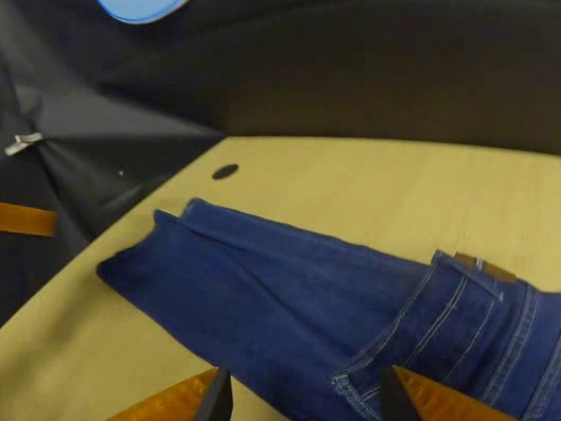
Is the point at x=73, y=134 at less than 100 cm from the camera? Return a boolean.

True

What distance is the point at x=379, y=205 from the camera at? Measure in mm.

Around 405 mm.

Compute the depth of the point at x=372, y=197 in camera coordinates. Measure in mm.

Close to 421 mm.

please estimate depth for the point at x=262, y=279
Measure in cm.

The camera is 36.0 cm from the point at x=262, y=279.

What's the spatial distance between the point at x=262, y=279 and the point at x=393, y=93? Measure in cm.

The distance is about 31.0 cm.

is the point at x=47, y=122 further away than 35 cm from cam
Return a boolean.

True

